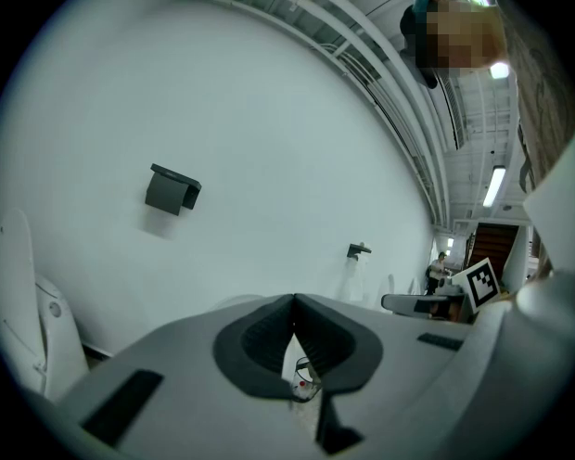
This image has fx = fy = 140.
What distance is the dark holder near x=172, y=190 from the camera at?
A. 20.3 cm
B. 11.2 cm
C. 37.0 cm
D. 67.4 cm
C.
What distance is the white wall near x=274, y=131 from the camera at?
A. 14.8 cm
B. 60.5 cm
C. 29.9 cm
B.
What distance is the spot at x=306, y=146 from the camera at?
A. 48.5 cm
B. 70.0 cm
B.
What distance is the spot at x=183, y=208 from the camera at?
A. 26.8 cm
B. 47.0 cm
B.
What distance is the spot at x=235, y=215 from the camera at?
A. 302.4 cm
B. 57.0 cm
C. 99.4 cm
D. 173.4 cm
B.
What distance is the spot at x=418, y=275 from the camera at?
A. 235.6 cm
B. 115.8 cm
A.
